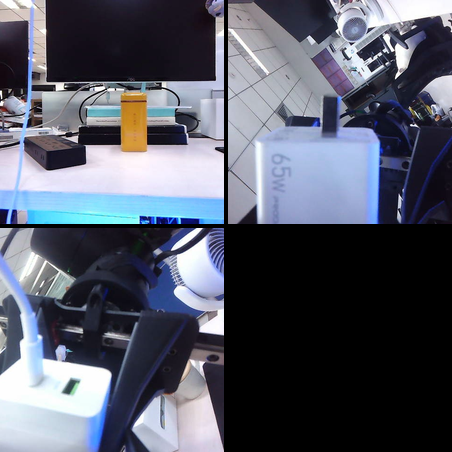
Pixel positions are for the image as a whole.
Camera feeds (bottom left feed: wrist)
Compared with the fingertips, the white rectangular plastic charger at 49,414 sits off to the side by 1 millimeter left.
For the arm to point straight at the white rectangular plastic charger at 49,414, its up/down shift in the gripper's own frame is 23 millimeters up.
